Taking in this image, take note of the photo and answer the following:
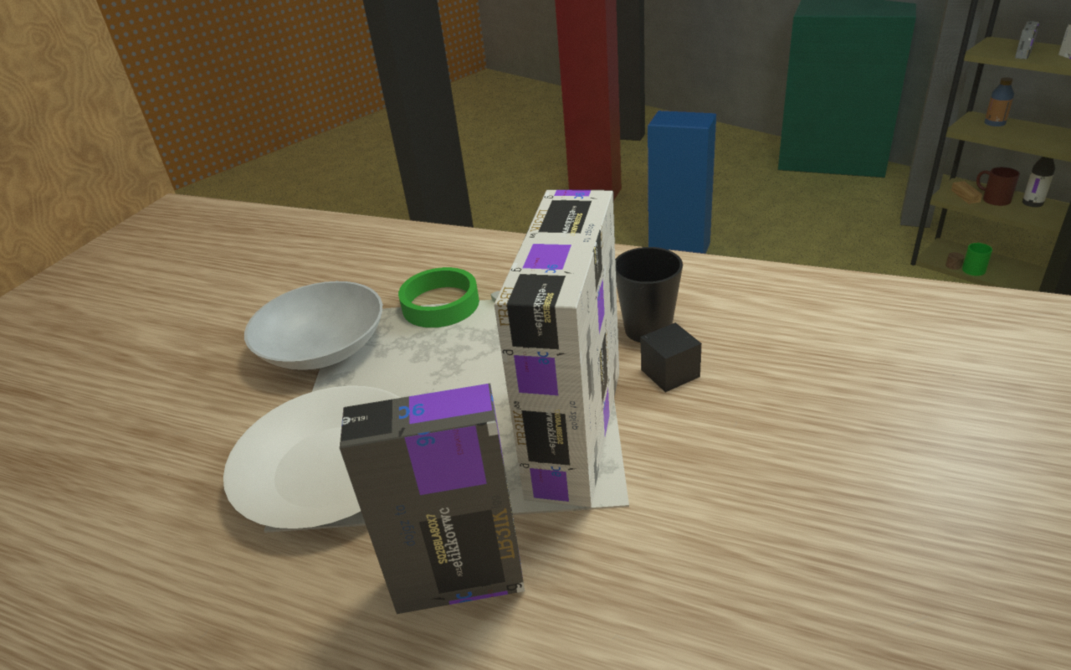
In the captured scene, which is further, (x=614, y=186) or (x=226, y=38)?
(x=226, y=38)

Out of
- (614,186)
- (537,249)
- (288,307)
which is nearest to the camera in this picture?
(537,249)

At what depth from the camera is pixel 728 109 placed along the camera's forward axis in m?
3.492

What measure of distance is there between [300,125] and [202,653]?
3659 millimetres

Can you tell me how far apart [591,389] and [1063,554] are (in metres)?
0.364

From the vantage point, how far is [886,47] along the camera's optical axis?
269.0cm

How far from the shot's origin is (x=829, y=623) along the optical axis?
0.528 metres

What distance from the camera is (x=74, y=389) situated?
83.1 cm

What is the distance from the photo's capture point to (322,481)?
0.674 metres

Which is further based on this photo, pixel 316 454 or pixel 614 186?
pixel 614 186

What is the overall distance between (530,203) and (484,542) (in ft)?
8.634

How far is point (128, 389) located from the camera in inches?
32.32

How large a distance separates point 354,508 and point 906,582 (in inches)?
16.74

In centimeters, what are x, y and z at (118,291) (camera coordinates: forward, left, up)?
(99.4, 54.6, 5.6)

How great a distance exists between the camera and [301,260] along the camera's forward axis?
1.015 m

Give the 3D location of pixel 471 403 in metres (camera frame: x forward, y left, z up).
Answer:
(0.484, 0.041, -0.043)

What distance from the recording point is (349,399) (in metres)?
0.742
